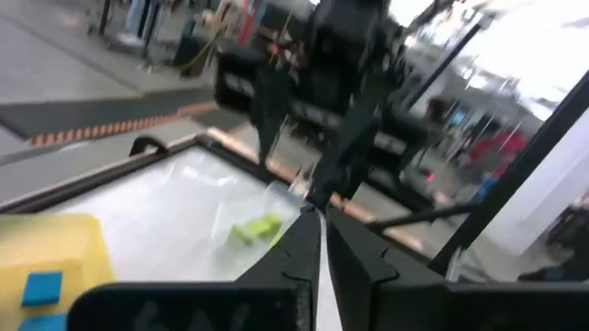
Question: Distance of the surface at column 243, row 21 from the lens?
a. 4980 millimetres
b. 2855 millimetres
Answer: a

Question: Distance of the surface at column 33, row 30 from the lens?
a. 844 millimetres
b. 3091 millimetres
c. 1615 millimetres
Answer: b

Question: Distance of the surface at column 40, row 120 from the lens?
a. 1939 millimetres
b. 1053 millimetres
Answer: a

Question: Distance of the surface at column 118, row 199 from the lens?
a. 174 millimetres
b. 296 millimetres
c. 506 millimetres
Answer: c

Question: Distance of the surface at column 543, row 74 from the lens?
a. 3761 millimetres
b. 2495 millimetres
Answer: a

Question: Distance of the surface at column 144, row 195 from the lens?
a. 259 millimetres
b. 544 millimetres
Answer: b

